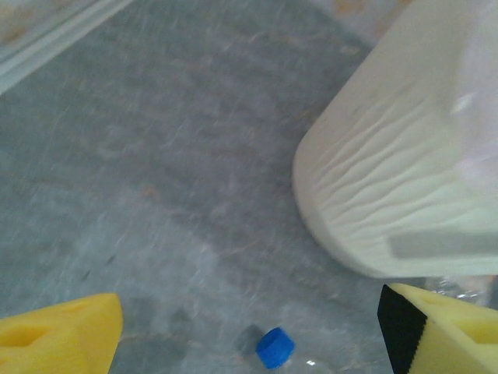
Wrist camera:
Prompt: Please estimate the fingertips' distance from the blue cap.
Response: The gap is 18.8cm.

